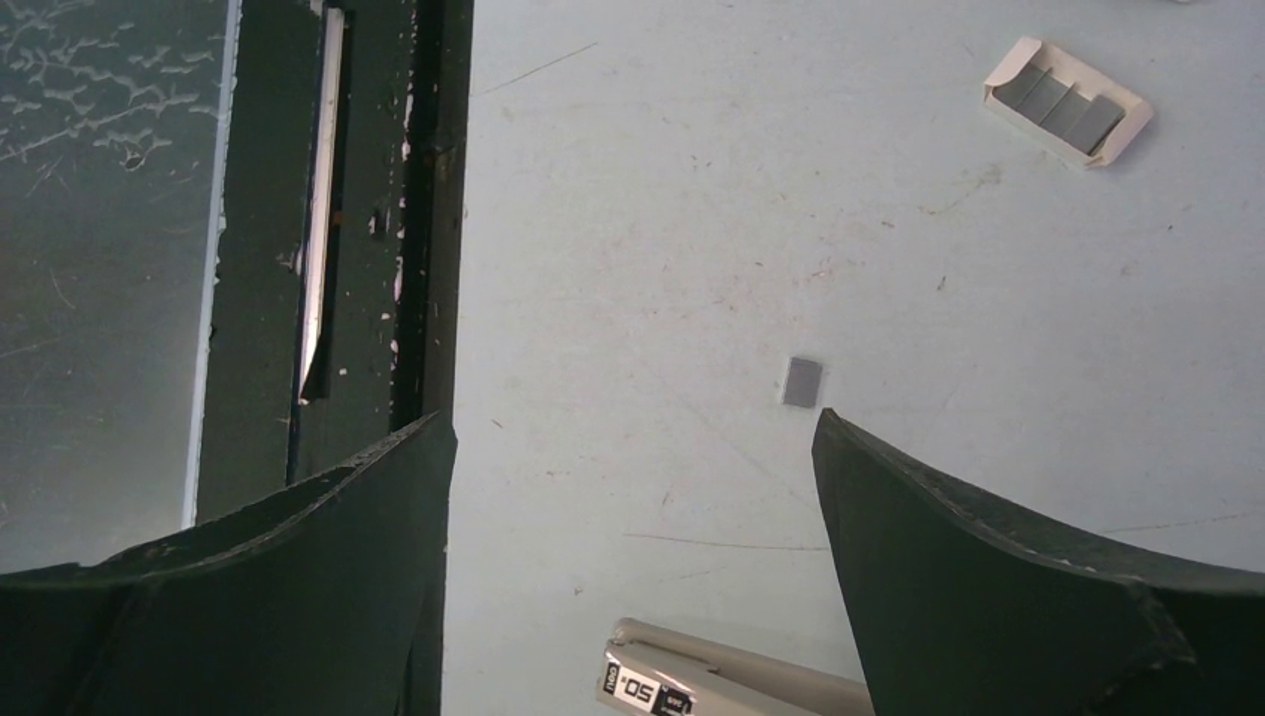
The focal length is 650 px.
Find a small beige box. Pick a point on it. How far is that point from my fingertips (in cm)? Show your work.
Where the fingertips would meet: pixel (631, 431), depth ~ 14.9 cm
Small beige box: pixel (1034, 52), depth ~ 28.2 cm
Ahead = object depth - fingertip depth = 28.2 - 14.9 = 13.3 cm
Right of the fingertips ~ 17.7 cm
Down from the fingertips ~ -15.2 cm
Straight-line distance = sqrt(ahead**2 + right**2 + down**2) = sqrt(13.3**2 + 17.7**2 + (-15.2)**2) = 26.9 cm
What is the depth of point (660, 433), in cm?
31.6
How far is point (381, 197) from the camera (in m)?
0.36
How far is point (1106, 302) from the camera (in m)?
0.28
